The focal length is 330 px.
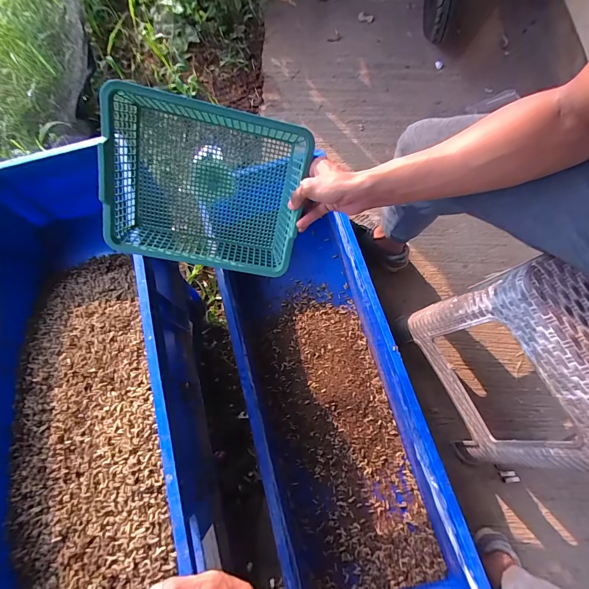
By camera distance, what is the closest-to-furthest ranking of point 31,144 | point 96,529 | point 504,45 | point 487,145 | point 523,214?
1. point 487,145
2. point 523,214
3. point 96,529
4. point 31,144
5. point 504,45

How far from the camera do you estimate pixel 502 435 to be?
0.81 metres

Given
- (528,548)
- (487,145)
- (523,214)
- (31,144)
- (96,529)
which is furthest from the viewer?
(31,144)

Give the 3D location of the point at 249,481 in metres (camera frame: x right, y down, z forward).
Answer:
(-0.111, 0.457, 0.807)

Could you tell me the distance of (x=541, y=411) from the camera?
807 millimetres

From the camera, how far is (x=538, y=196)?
1.302 ft

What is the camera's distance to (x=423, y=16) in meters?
1.24

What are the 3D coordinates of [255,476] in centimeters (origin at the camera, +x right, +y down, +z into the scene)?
(-9.5, 43.9, 79.9)

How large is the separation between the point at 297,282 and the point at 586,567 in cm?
90.1

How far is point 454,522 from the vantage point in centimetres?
58.8

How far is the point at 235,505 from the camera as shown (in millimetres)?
796

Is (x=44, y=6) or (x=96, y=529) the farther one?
(x=44, y=6)

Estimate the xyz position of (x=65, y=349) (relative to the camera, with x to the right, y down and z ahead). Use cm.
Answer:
(-44.1, 10.6, 63.6)

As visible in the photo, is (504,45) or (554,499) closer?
(554,499)

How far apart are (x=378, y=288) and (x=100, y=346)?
26.54 inches

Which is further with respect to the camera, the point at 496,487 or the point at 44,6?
the point at 44,6

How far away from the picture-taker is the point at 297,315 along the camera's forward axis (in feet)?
2.91

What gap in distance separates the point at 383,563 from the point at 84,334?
2.582 feet

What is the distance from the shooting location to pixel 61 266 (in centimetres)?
77.4

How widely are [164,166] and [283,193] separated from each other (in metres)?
0.20

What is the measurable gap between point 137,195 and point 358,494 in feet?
2.53

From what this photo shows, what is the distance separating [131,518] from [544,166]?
0.75m

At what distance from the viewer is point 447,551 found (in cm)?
68.9
